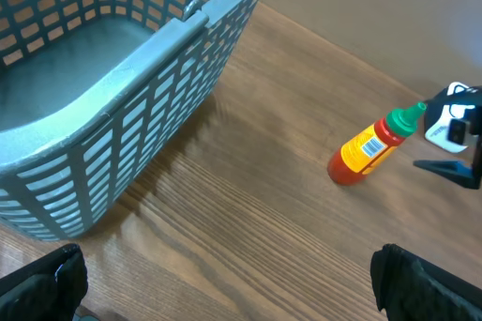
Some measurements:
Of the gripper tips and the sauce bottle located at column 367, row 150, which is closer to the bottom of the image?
the gripper tips
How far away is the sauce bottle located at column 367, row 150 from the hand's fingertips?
39.9 centimetres
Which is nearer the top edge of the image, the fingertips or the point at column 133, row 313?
the fingertips
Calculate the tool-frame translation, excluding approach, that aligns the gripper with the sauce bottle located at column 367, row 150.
right: 19.4 centimetres, down: 12.0 centimetres
